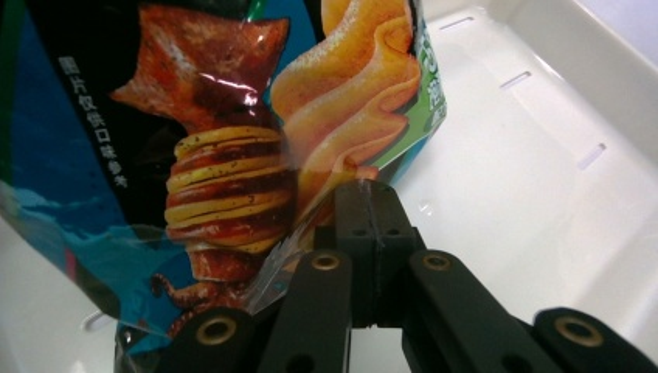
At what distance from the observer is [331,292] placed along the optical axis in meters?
0.061

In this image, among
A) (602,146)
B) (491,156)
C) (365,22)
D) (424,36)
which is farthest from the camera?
(602,146)

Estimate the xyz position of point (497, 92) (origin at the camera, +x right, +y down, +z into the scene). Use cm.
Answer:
(10.6, -5.8, 20.8)

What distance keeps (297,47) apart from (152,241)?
0.048 m

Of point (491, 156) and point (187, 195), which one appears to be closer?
point (187, 195)

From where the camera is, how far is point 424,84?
0.099 m

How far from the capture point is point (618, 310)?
160 millimetres

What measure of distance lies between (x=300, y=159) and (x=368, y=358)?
8.9cm

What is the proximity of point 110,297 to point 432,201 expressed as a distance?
133 millimetres

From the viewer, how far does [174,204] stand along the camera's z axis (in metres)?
0.062

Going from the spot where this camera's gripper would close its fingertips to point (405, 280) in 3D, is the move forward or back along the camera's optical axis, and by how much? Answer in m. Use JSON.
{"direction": "back", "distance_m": 0.038}

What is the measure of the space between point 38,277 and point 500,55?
271 millimetres

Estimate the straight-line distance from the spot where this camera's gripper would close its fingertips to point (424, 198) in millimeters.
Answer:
61

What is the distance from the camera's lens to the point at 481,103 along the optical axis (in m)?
0.201

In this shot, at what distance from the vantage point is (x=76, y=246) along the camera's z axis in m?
0.066

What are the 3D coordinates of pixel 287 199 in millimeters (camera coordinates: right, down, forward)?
(-9, 3, 72)

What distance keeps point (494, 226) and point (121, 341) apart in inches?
6.18

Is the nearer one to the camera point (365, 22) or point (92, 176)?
point (92, 176)

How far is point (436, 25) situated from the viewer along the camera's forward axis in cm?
22.4

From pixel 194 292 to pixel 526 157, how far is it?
0.618 feet

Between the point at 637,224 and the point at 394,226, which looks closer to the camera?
the point at 394,226

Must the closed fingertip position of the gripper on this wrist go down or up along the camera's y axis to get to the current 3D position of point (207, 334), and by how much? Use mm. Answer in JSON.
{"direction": "down", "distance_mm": 18}

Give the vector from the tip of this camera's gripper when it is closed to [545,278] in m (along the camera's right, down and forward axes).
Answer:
(0.093, 0.038, 0.046)

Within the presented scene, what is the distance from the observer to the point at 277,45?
63 mm

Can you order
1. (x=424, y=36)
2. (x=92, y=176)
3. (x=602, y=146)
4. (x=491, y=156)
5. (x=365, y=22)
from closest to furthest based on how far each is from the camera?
1. (x=92, y=176)
2. (x=365, y=22)
3. (x=424, y=36)
4. (x=491, y=156)
5. (x=602, y=146)

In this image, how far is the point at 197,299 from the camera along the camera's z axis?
68 mm

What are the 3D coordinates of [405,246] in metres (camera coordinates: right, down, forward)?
(0.018, 0.014, 0.076)
